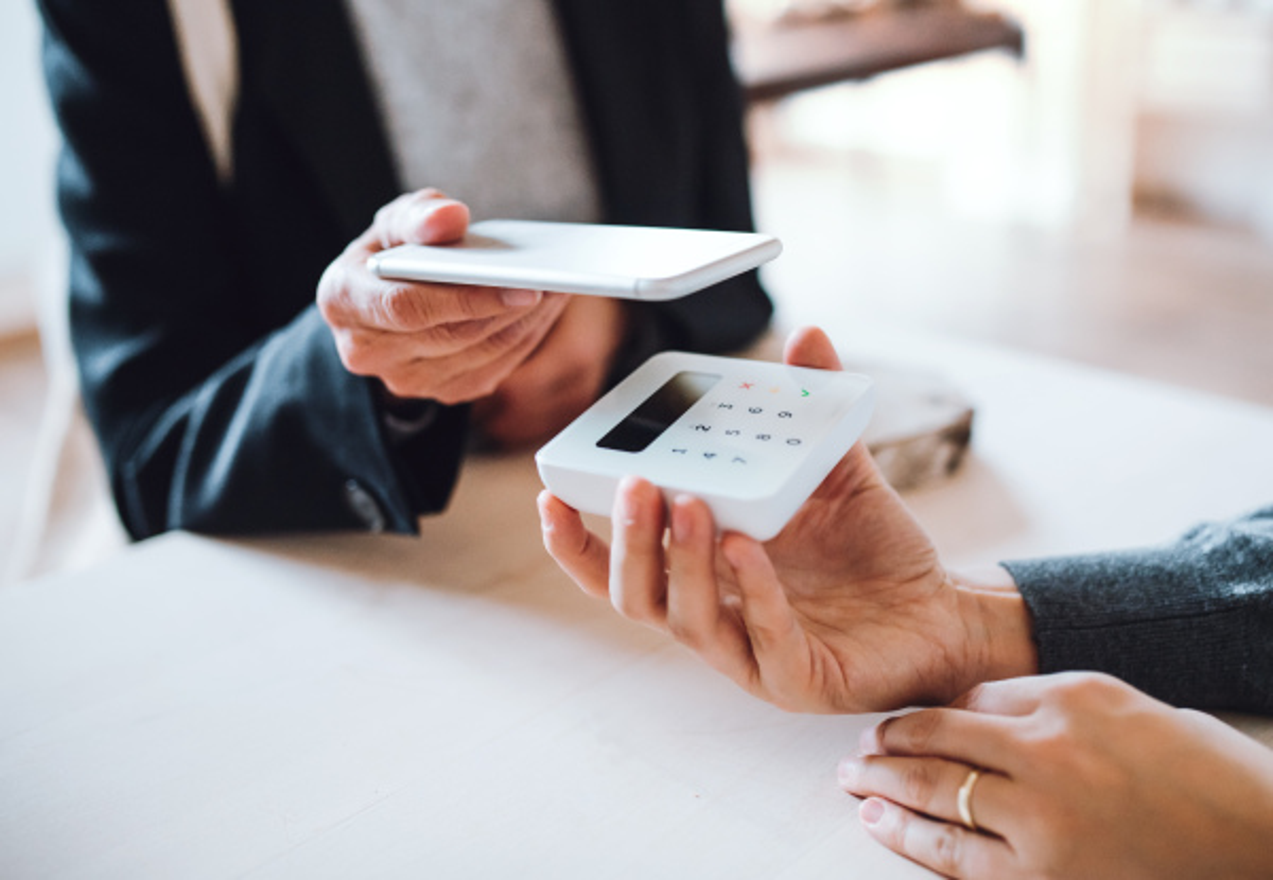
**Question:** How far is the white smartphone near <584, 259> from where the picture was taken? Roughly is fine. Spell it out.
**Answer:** Fifty-four centimetres

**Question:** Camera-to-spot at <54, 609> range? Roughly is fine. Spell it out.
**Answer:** Sixty-seven centimetres

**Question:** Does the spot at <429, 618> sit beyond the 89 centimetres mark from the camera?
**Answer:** No

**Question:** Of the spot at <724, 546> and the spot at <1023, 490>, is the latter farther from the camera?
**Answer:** Yes

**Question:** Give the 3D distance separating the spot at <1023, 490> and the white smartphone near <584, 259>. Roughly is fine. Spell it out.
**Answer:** Twenty-seven centimetres

